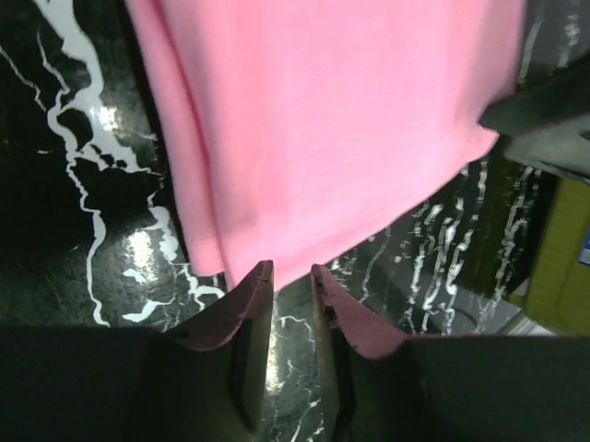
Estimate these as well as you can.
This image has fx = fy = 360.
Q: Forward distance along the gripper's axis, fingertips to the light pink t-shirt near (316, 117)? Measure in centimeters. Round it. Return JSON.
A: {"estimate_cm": 6}
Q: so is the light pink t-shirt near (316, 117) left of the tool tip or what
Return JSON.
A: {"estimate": false}
